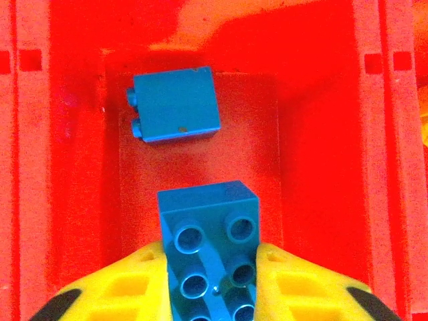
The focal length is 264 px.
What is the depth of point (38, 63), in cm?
7.9
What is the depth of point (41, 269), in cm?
7.7
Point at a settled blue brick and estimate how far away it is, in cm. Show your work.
Position in the image: (175, 105)
Edge pixels: (136, 109), (217, 99)
Size in pixels = sqrt((217 - 136)^2 + (109 - 99)^2) = 82 px
True size ≈ 3.9 cm
Depth = focal length * true size / size in pixels = 264 * 3.9 / 82 = 12.6 cm
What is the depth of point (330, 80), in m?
0.107
